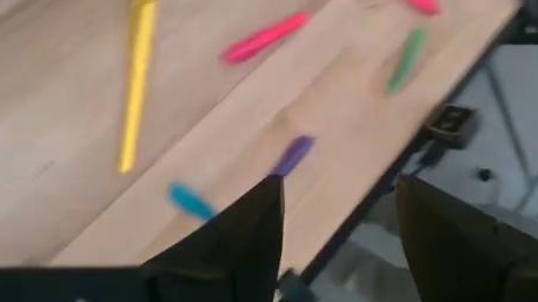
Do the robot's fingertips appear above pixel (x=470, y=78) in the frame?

no

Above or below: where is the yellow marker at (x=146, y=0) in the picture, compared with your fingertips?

above

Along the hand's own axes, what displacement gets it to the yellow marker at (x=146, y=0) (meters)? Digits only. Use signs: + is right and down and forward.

[-0.128, -0.049, +0.193]

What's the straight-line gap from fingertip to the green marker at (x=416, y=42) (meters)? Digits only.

0.368

